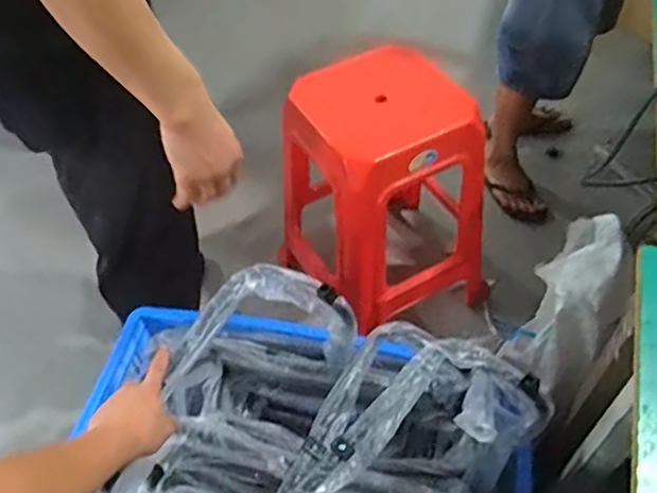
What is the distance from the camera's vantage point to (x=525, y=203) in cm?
158.8

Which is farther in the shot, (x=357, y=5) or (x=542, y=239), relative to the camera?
(x=357, y=5)

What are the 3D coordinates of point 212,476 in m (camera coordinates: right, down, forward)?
(-0.152, 0.302, 0.792)

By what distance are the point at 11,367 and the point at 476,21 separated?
1.994 meters

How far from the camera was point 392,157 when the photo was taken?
104.8 cm

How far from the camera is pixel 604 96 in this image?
1.758 metres

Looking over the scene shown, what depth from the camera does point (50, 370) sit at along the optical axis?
4.521 feet

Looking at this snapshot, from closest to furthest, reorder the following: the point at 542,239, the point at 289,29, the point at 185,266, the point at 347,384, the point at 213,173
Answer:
the point at 213,173
the point at 347,384
the point at 185,266
the point at 542,239
the point at 289,29

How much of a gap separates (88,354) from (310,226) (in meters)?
0.629

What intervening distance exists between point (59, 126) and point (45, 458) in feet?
1.486

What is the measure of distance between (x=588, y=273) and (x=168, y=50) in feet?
2.510

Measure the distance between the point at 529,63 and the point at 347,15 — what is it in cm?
119.7

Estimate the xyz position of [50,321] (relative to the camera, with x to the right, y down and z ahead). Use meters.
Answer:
(-0.666, 0.179, 1.445)

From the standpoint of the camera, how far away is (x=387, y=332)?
84.0 centimetres

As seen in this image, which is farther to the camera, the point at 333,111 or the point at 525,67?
the point at 525,67

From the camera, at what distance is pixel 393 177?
1064mm

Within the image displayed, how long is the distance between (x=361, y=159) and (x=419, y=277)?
348 mm

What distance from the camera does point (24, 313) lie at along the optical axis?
1465 mm

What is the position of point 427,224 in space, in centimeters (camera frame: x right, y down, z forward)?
(25.8, -5.7, 157.8)

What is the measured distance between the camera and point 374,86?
1.130 meters

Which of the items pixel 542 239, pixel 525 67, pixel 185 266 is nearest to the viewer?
pixel 185 266

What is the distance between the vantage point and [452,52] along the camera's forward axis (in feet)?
7.370

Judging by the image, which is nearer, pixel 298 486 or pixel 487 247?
pixel 298 486
